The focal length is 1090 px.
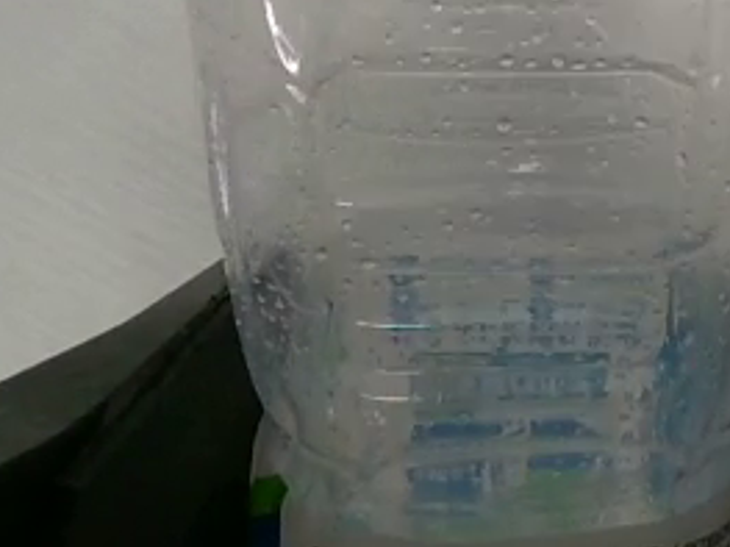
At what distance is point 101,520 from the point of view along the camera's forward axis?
0.09 meters

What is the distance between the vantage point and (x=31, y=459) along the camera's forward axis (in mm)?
83

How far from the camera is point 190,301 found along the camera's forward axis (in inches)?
4.79

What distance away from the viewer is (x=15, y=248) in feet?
1.01

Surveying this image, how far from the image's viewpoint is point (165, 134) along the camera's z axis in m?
0.29

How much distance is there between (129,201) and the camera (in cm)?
30.1
